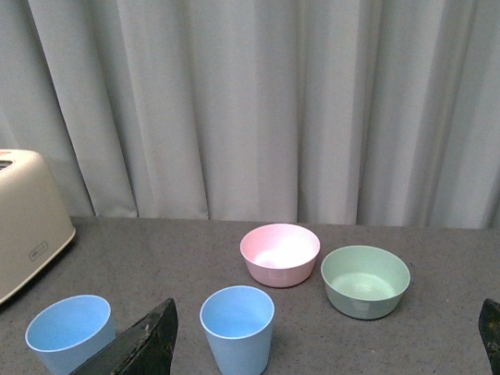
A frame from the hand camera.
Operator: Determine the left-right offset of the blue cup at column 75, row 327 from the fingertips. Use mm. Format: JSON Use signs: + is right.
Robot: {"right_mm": -242}
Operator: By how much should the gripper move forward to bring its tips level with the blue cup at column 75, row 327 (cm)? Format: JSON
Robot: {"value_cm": 21.1}
